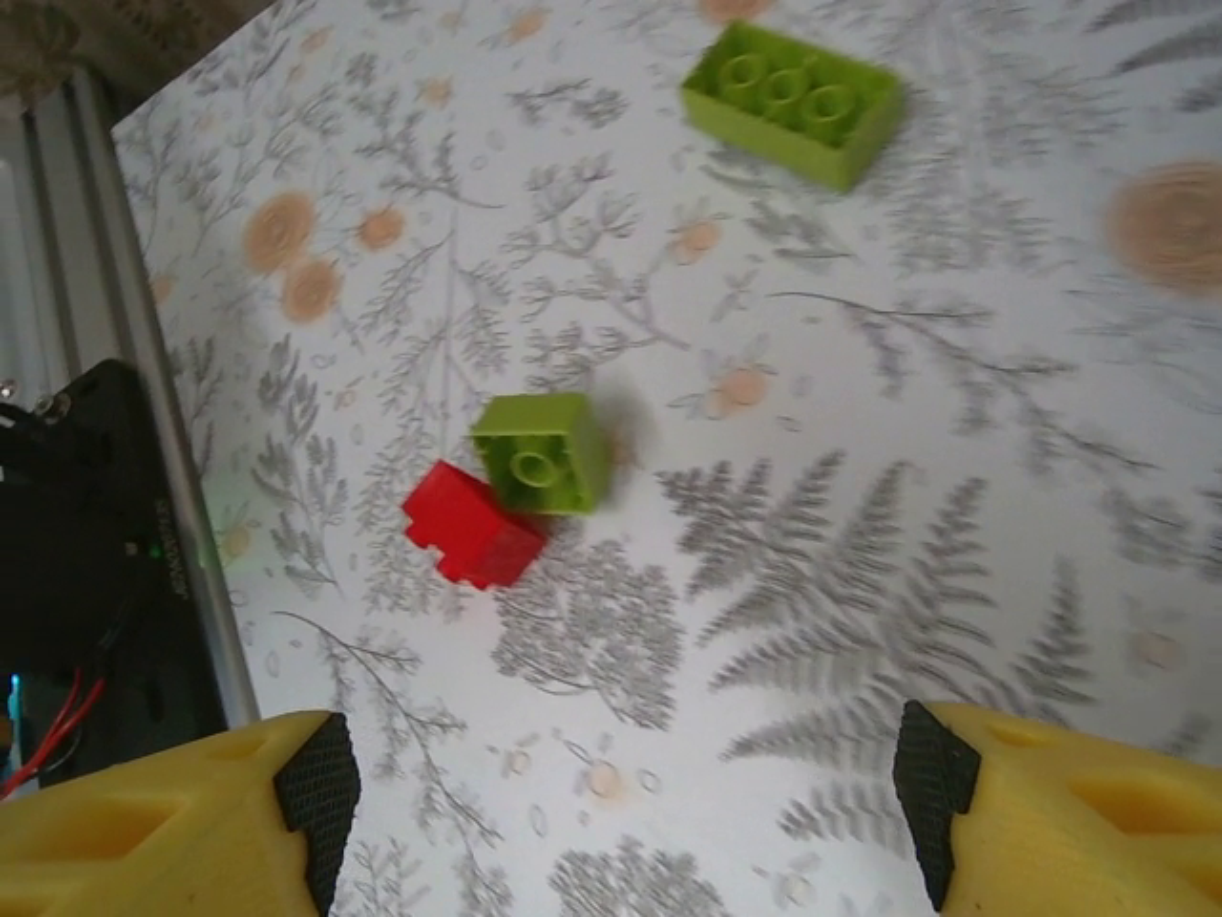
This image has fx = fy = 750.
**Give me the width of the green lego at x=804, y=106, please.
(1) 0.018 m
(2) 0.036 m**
(2)

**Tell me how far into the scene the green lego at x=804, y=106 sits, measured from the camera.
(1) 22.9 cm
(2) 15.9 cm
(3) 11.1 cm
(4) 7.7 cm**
(1)

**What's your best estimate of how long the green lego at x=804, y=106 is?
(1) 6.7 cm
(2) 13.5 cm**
(1)

